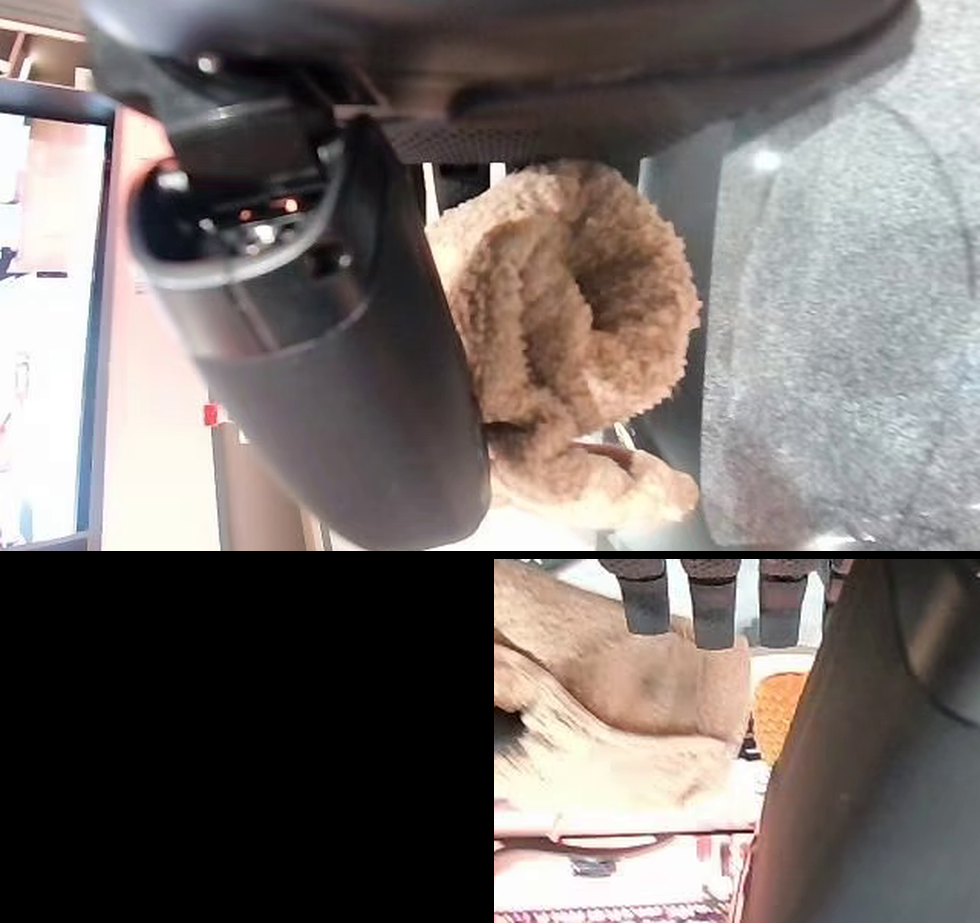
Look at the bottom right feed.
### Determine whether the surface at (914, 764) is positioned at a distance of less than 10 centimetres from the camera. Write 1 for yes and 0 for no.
1

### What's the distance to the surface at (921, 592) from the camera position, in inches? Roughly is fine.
~2 inches

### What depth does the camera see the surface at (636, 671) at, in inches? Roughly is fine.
~10 inches

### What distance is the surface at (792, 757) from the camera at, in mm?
~81 millimetres

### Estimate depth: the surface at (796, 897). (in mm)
~82 millimetres

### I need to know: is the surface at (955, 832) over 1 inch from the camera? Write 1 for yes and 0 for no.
1

